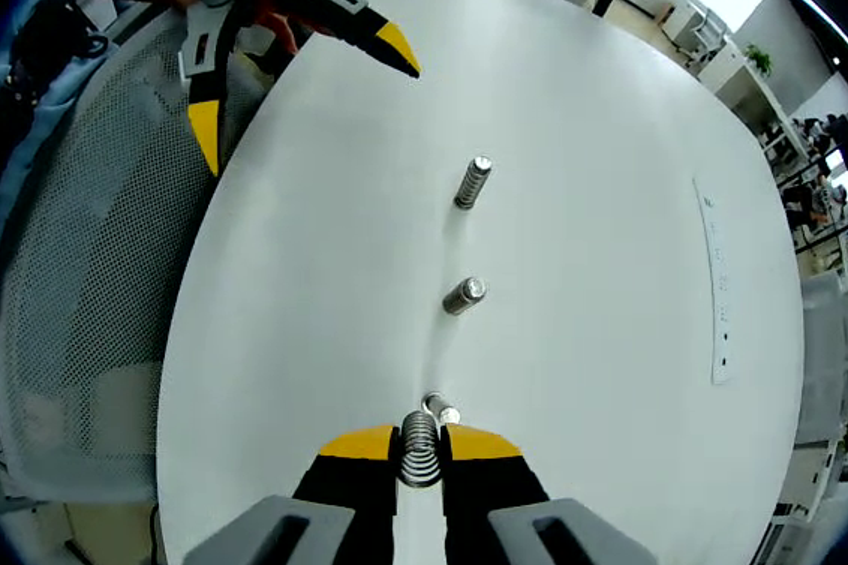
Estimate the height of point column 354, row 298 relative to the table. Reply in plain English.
Measured up from the table, point column 354, row 298 is at 0.000 metres.
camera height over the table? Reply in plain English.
The lens's height over the table is 0.225 metres.
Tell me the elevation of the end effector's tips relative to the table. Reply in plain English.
To bring its tips level with the table, the hand must descend 0.090 metres.
